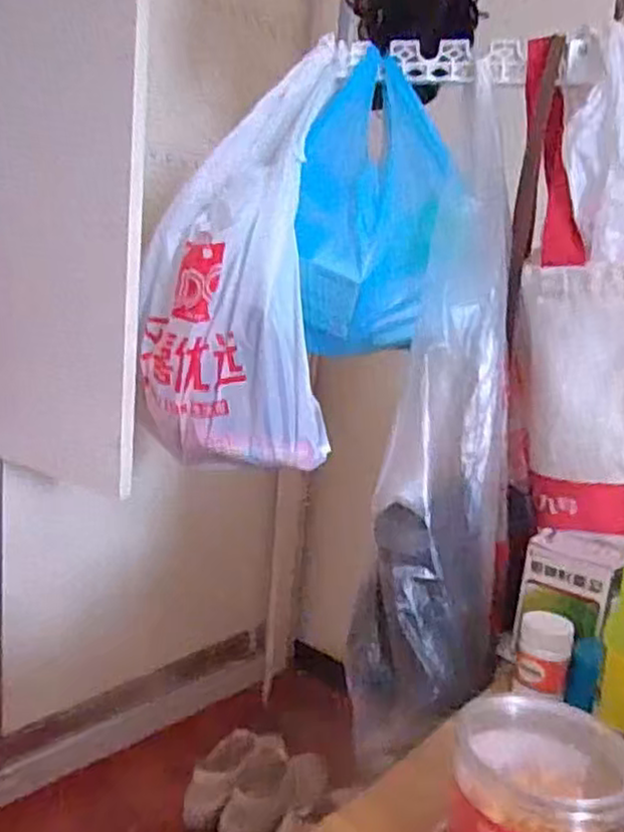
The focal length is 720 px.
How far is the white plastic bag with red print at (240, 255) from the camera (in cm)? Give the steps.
Edge pixels: (322, 38), (303, 472)
Actual size ≈ 42.4 cm
Size in pixels = √((322 - 303)² + (472 - 38)²) = 434 px
Distance from the camera = focal length · actual size / size in pixels = 720 · 42.4 / 434 = 70.3 cm
